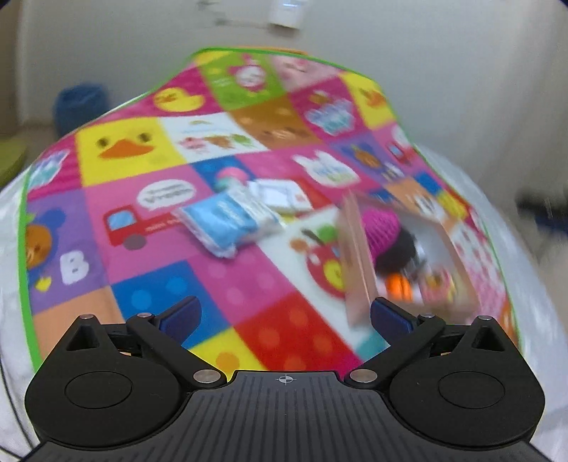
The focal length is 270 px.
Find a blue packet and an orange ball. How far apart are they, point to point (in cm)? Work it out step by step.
Blue packet: pixel (227, 224), depth ~ 30.4 cm
Orange ball: pixel (399, 286), depth ~ 36.0 cm
Gap across the image ~ 25.2 cm
Depth gap = 36.0 - 30.4 = 5.6 cm
Distance = sqrt(gap across the image**2 + depth gap**2) = sqrt(25.2**2 + 5.6**2) = 25.8 cm
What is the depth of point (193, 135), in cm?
51.8
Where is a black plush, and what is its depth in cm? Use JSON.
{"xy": [401, 249], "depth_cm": 34.7}
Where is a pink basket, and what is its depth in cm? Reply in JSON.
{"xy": [381, 227], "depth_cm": 36.0}
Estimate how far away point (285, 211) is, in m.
0.413
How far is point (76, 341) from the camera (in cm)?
6.6
